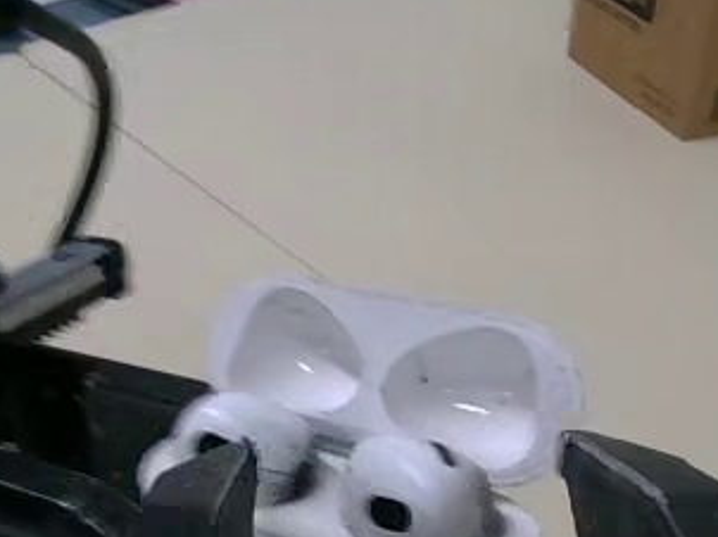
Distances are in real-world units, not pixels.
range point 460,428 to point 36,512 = 56 mm
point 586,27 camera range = 623 mm
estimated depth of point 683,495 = 78 mm
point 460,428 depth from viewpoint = 120 mm
